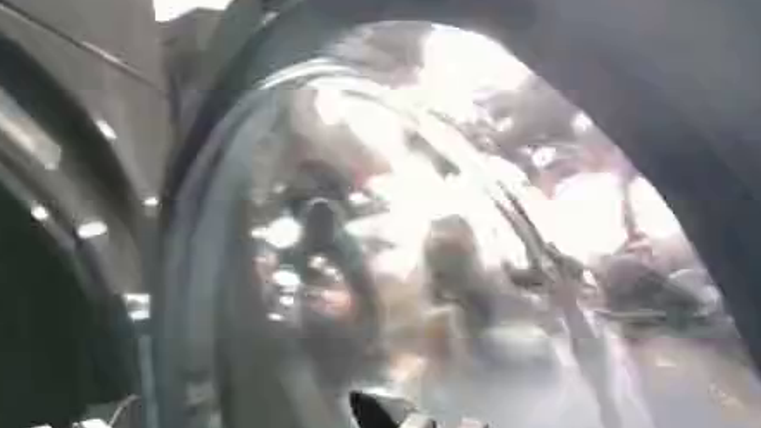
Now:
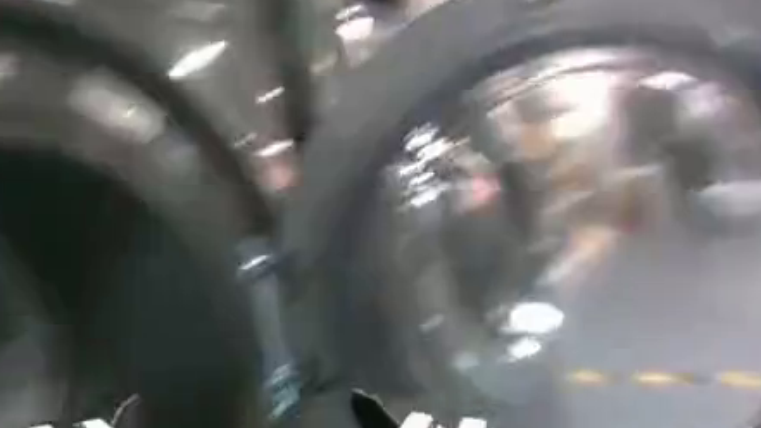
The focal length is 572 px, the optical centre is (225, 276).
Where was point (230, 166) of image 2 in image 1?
[125, 214]
